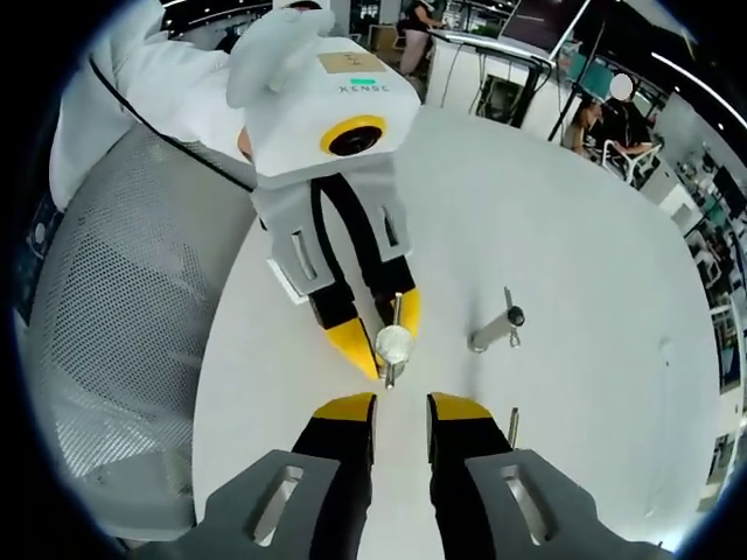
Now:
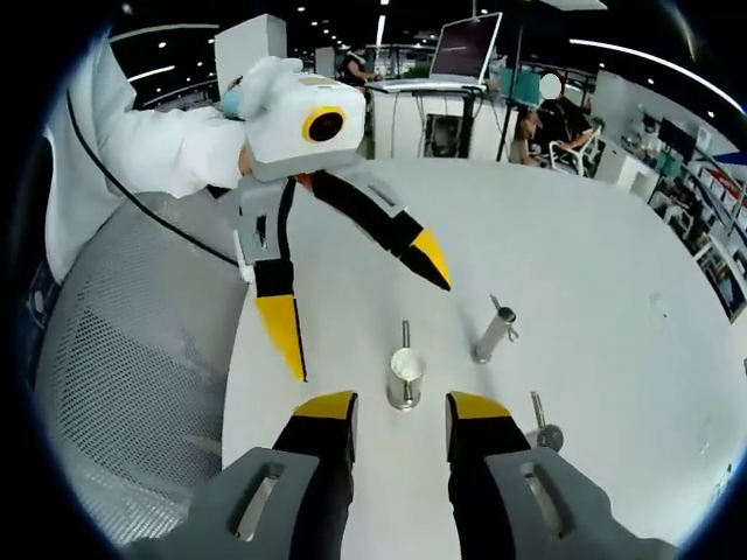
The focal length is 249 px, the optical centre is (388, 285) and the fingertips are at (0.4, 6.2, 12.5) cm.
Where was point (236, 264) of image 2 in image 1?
[248, 189]
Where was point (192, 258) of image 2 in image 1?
[201, 178]
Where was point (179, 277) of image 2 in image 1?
[185, 196]
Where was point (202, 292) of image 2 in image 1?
[208, 213]
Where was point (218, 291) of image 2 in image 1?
[226, 213]
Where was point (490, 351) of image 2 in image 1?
[488, 343]
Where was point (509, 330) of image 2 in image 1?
[512, 334]
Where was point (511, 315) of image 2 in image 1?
[520, 318]
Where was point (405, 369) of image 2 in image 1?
[392, 349]
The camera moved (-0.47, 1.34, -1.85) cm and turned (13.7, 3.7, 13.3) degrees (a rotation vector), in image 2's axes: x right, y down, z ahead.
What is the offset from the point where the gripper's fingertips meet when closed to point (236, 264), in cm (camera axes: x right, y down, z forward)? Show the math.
Match in image 1: (248, 189)
Lens distortion: too large to triangulate
Estimated depth ≈ 25.7 cm
Right of the camera ≈ -18.2 cm
Down from the camera ≈ -2.6 cm
From the fingertips = (right, down, depth) - fingertips = (-18.2, -2.6, 25.7) - (0.4, 6.2, 12.5) = (-18.6, -8.8, 13.2) cm
Would closing now pinch that exact spot? no
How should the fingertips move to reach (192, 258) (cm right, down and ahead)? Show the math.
Match in image 1: (201, 178)
Lens distortion: too large to triangulate
Estimated depth ≈ 20.1 cm
Right of the camera ≈ -20.8 cm
Down from the camera ≈ -2.9 cm
From the fingertips = (right, down, depth) - fingertips = (-20.8, -2.9, 20.1) - (0.4, 6.2, 12.5) = (-21.2, -9.1, 7.6) cm
Would closing now pinch that exact spot? no
